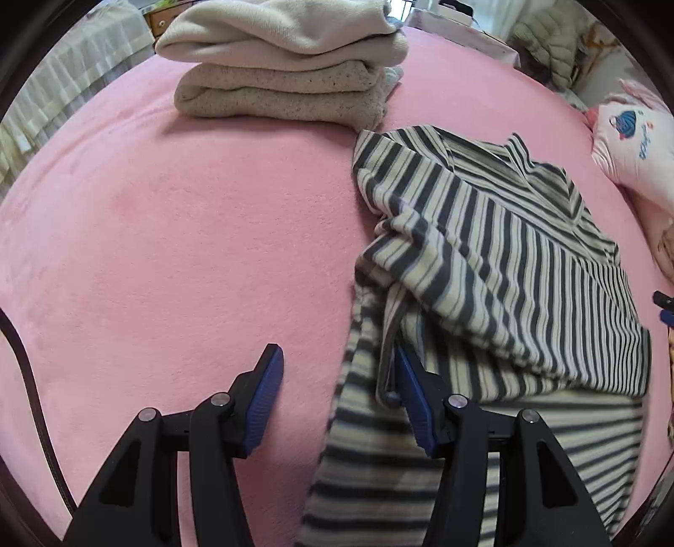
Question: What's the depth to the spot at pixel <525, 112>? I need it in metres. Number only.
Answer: 0.365

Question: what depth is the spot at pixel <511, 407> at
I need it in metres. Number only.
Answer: 0.120

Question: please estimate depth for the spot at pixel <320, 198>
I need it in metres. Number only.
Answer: 0.166

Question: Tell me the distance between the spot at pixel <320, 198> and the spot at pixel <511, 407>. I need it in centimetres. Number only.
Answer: 18.3

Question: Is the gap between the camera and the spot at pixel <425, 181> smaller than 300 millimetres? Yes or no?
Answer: Yes.

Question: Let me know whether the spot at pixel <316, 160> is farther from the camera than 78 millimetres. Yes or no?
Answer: Yes.

